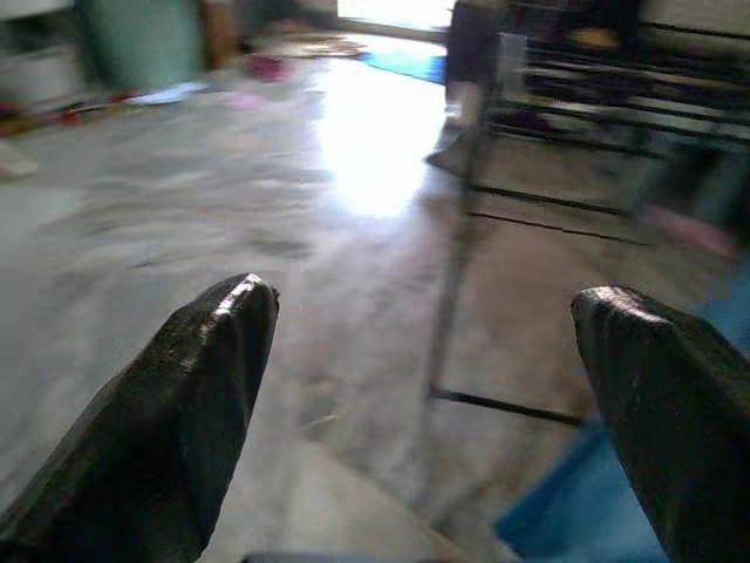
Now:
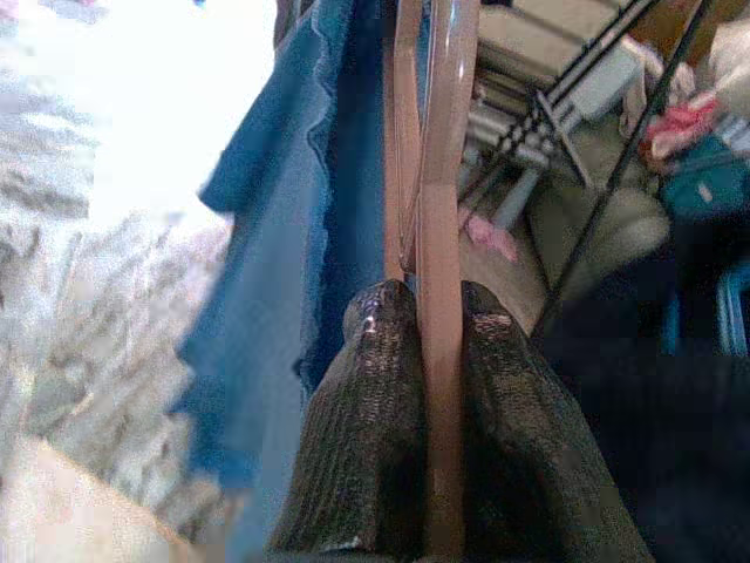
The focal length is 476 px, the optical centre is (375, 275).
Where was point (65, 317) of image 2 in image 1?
[310, 342]
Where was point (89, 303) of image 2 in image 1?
[327, 329]
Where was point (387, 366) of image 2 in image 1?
out of view
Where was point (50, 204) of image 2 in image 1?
[287, 250]
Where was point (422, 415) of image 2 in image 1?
out of view
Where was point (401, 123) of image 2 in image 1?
out of view
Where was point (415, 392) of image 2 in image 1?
on the gripper
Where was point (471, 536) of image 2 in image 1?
on the gripper
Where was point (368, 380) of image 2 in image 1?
out of view
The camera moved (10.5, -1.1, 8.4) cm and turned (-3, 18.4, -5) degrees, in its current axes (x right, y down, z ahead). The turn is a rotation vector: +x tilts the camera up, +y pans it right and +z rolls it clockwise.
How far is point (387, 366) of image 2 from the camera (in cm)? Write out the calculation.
In image 1: out of view, so can't triangulate
Depth ≈ 6.6 cm
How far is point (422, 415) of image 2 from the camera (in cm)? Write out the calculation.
In image 1: out of view, so can't triangulate
Depth ≈ 6.5 cm
